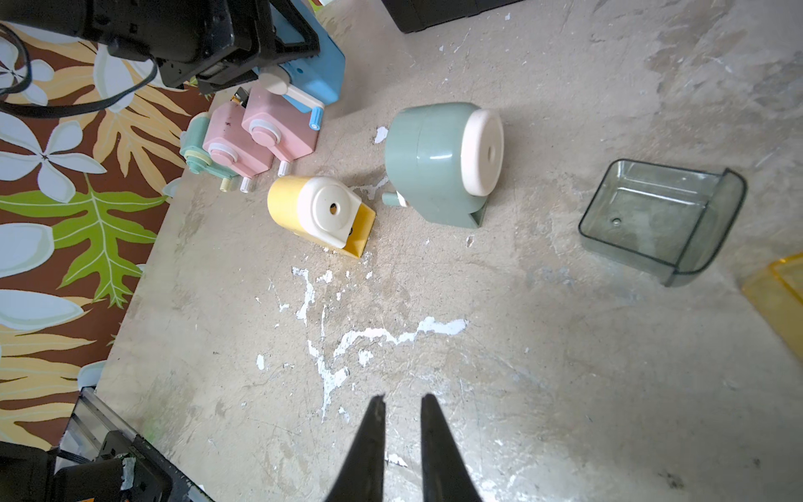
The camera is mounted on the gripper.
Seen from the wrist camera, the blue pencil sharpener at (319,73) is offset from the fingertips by 7.9 centimetres to the left.
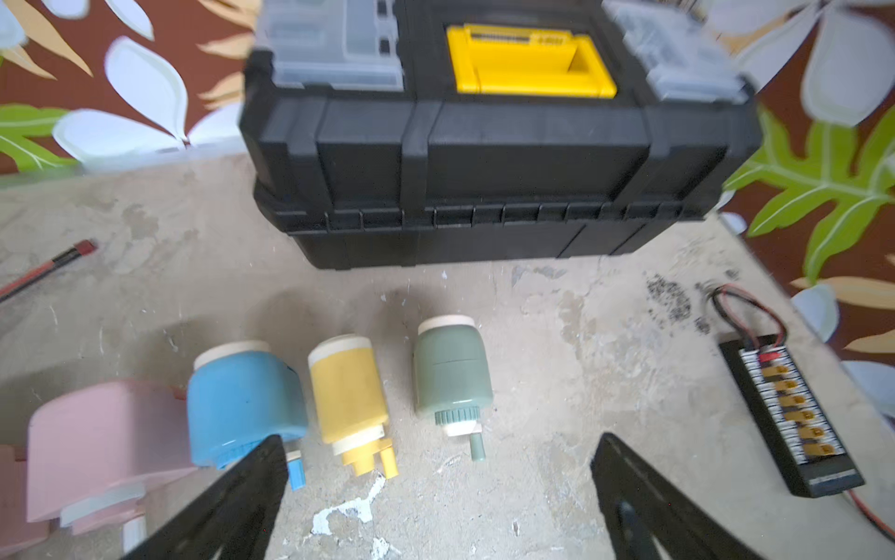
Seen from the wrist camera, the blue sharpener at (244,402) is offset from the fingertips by 12.9 centimetres to the left.
